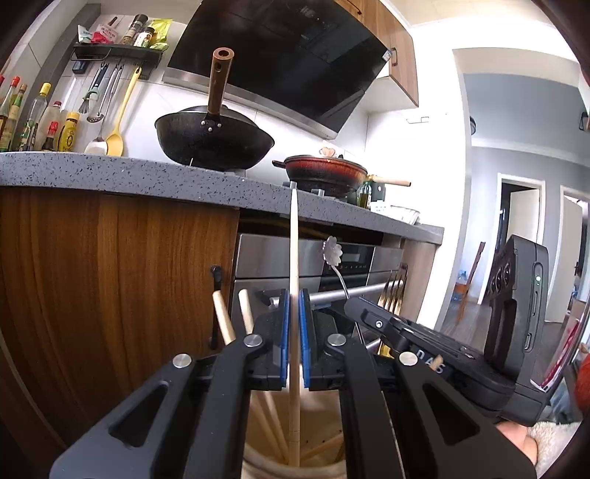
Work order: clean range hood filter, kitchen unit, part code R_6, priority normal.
Check whether the spot at x=325, y=369 lies at a greater depth than the spot at x=382, y=67.
Answer:
Nope.
Tell me how far into the scene the spot at x=287, y=85 sits, measured from the camera. Measure in centimeters.
Answer:
81.8 cm.
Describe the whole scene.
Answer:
This is a kitchen seen from a low angle, with a speckled grey counter, wood-grain cabinets and pans on the cooktop under a dark, slanted hood. In front, a black gripper is positioned around a pale wooden stick among utensils in a light-coloured container. On the right, an opening leads to a hallway with white-framed doorways.
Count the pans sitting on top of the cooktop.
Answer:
There are two pans on the cooktop.
Could you check which is nearer to the camera, the spot at x=326, y=333 or the spot at x=403, y=113?
Answer:
The spot at x=326, y=333.
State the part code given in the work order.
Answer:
The part code is R_6.
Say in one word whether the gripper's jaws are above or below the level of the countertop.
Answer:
Below
What's the depth of the black wok at x=213, y=136 in this frame (centimeters)?
Answer:
45.9 cm.
